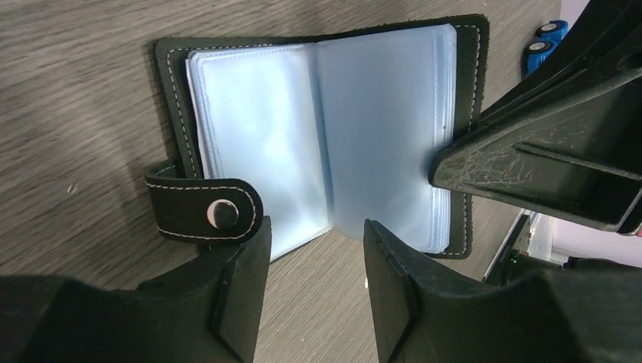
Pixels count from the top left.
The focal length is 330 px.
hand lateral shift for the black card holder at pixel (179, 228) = Left by 0.044 meters
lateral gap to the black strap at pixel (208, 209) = Left by 0.033 meters
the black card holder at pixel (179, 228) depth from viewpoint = 0.108 meters
